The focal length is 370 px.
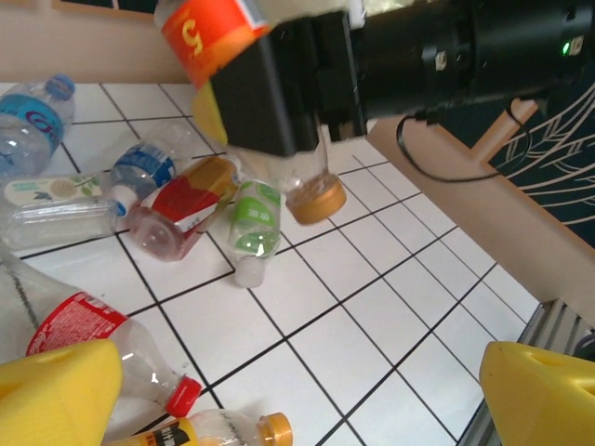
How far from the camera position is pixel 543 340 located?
0.592 m

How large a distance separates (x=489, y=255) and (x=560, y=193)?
18.0 cm

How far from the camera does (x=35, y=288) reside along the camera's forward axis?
33.6 centimetres

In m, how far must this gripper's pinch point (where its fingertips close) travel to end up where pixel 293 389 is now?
0.306

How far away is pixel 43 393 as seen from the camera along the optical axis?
0.218ft

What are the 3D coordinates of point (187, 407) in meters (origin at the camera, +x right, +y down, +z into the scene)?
(-0.084, 0.142, 0.283)

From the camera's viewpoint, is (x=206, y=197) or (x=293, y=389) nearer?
(x=293, y=389)

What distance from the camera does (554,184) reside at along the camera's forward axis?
667 millimetres

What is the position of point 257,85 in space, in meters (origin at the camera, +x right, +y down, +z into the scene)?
(-0.019, -0.068, 0.179)

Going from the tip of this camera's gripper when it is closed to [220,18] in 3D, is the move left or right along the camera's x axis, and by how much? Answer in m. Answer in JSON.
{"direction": "left", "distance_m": 0.042}

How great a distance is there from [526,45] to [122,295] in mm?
375

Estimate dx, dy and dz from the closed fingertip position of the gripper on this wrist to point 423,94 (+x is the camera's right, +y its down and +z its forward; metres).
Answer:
(0.064, -0.101, 0.094)

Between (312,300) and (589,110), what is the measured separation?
1.869 ft

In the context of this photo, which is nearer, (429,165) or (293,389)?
(293,389)

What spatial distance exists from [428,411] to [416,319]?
0.411 feet

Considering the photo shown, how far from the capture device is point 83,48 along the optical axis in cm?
54.0

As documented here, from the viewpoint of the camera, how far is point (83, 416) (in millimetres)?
79

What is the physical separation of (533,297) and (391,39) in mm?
667

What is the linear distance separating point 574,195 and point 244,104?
2.304 ft

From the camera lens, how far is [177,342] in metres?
0.356

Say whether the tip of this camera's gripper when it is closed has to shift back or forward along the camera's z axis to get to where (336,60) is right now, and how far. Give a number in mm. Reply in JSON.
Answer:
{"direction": "forward", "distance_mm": 75}

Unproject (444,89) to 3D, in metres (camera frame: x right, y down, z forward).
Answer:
(0.076, -0.069, 0.185)

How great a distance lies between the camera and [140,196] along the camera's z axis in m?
0.409

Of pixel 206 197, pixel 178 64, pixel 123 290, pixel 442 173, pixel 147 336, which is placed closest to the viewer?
pixel 147 336

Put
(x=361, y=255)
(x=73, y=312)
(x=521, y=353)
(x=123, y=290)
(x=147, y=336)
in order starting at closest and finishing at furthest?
1. (x=521, y=353)
2. (x=73, y=312)
3. (x=147, y=336)
4. (x=123, y=290)
5. (x=361, y=255)

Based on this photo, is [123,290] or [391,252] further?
[391,252]

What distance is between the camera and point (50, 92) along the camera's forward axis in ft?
1.585
